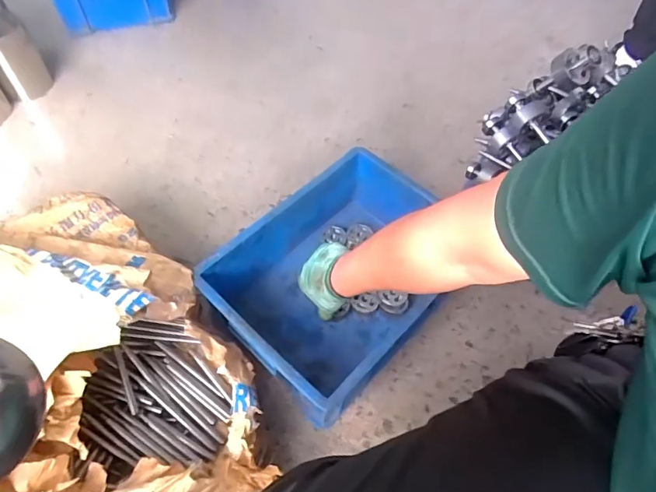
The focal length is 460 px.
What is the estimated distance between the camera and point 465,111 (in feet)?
3.672

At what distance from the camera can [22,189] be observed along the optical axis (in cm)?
95.8

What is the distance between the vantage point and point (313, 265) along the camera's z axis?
2.352 feet

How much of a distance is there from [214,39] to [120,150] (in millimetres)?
501

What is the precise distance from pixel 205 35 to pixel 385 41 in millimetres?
535

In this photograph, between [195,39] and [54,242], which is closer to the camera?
[54,242]

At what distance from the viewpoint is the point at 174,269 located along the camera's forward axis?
676mm

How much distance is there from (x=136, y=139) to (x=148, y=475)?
75.2 cm

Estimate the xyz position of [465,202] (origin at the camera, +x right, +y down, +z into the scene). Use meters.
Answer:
(0.126, -0.040, 0.420)

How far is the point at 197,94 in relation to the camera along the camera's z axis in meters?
1.146

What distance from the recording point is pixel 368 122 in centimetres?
109.8

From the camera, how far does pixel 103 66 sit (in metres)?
1.194

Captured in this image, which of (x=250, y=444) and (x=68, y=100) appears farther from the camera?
(x=68, y=100)

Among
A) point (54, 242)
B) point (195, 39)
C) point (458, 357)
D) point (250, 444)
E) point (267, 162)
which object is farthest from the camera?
point (195, 39)

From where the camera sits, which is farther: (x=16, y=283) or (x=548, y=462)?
(x=16, y=283)

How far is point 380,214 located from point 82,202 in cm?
54.2

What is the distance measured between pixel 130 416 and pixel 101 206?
1.107ft

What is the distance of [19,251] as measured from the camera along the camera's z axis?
618 millimetres

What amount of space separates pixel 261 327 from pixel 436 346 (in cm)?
30.7

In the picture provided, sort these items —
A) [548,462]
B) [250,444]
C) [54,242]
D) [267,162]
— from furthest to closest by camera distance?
[267,162]
[54,242]
[250,444]
[548,462]

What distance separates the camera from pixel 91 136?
41.15 inches

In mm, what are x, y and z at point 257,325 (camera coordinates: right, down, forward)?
(-118, 134, 776)

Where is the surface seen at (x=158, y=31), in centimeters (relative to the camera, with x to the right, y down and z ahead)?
(-48.2, -60.8, 130.8)
